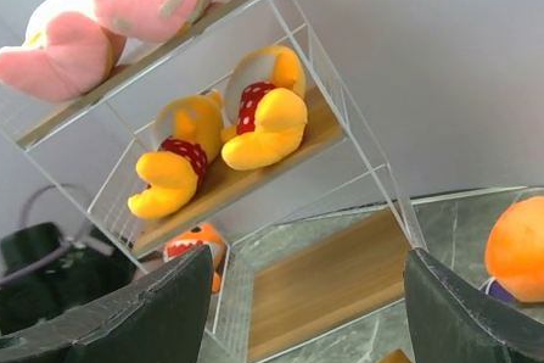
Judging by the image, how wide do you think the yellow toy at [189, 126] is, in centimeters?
The real-world width of the yellow toy at [189, 126] is close to 7.3cm.

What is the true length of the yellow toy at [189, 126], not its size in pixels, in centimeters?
End to end, the yellow toy at [189, 126] spans about 17.2cm.

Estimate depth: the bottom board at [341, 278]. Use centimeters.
Looking through the camera, the bottom board at [341, 278] is about 70.3cm away.

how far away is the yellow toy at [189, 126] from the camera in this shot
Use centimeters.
The yellow toy at [189, 126] is at a depth of 57.5cm.

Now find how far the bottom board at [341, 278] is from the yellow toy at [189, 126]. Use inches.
The actual distance between the yellow toy at [189, 126] and the bottom board at [341, 278] is close to 12.0in.

